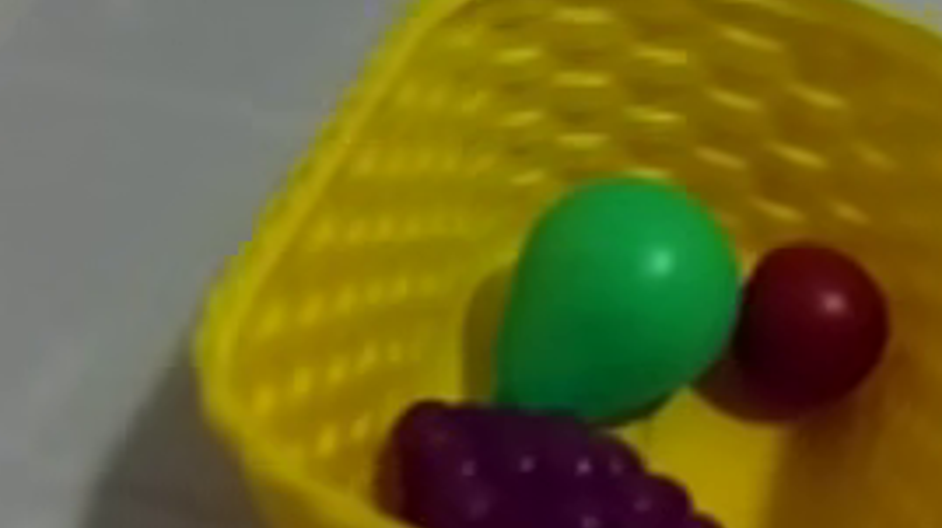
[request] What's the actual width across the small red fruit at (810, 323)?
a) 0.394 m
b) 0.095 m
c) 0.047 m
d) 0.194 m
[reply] c)
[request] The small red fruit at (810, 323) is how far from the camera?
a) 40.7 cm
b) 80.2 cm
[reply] a)
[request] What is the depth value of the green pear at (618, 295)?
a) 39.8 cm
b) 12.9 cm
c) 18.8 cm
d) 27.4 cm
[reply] a)
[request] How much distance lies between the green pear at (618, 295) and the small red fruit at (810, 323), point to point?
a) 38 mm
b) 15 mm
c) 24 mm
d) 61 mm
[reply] d)
